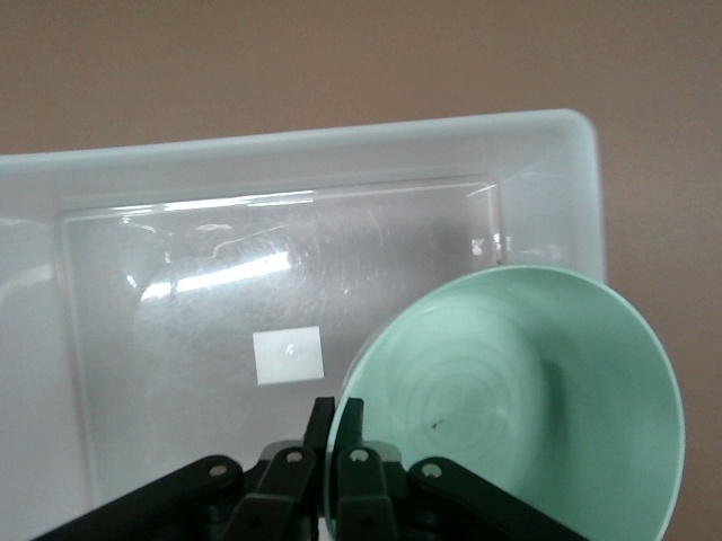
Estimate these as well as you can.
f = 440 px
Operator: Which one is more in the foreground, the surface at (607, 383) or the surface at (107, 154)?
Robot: the surface at (607, 383)
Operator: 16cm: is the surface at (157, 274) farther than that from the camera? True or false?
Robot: true
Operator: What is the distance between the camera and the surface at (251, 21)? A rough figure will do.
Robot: 29cm
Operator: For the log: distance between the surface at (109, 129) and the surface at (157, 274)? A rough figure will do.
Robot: 10cm
